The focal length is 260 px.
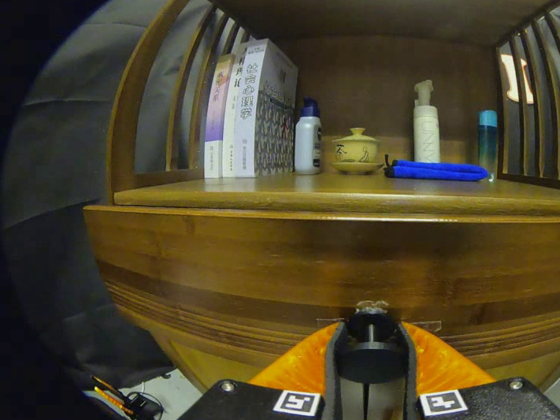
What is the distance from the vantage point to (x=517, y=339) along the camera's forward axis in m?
0.109

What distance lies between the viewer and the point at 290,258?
163 mm

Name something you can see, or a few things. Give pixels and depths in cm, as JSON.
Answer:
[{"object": "small white square tag", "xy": [297, 403], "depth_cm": 6.7}]

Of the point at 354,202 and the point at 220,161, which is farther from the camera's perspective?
the point at 220,161

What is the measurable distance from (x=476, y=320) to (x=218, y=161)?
1.297 ft

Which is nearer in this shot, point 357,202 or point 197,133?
point 357,202

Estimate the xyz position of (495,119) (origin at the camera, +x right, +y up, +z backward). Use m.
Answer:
(0.334, 0.185, -0.290)

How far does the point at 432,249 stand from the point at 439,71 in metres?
0.490

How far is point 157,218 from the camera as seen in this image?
7.95 inches

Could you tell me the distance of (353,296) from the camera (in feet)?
0.501

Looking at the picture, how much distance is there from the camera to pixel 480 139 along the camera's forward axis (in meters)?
0.320

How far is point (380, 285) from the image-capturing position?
146 mm

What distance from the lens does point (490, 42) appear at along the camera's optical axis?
0.293 meters

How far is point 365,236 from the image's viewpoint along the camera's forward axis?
0.475 feet

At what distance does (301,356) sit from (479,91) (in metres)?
0.587

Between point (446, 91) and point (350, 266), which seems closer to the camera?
point (350, 266)

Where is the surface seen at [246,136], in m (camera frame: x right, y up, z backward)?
(-0.053, 0.116, -0.353)

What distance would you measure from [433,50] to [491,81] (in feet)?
0.484
